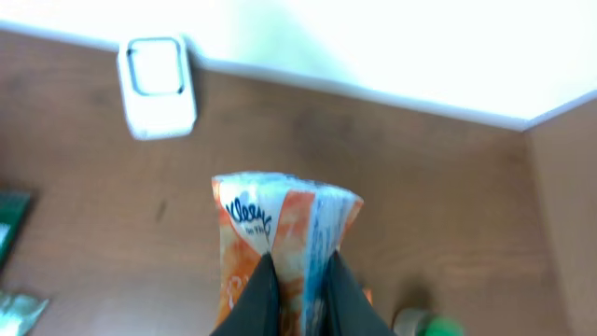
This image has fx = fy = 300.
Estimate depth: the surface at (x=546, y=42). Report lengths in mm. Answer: 462
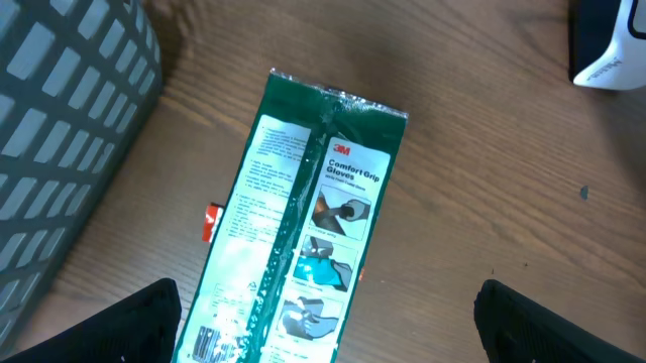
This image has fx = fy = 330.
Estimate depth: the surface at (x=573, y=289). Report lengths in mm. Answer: 344
